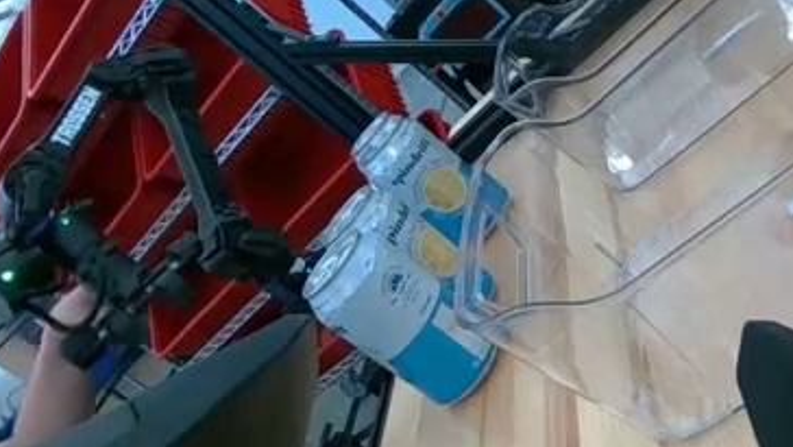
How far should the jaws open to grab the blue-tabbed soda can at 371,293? 0.062 m
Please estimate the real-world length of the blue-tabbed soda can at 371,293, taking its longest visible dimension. 0.130 m
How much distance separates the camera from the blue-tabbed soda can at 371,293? 0.425 m
